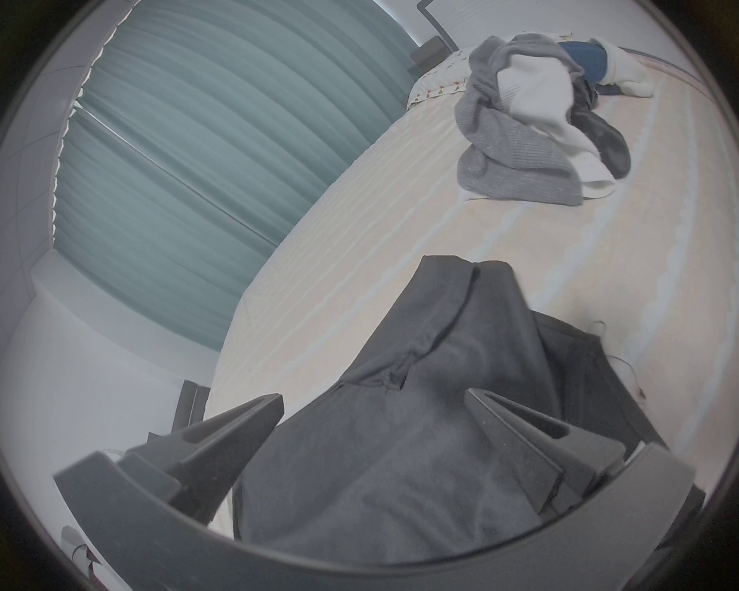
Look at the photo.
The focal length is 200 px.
The surface at 202,200 farther than the surface at 503,198 by? (Unit: inches)
33
closer one? the surface at 402,331 / the surface at 251,179
surface at 402,331
From the camera's point of view, is the surface at 194,221 more than 20 inches away? Write 1 for yes and 0 for no.
1
depth from camera for the surface at 219,145
(Unit: inches)
34
For the log: distance between the surface at 503,198 and the surface at 254,181? (Unit: inches)
55
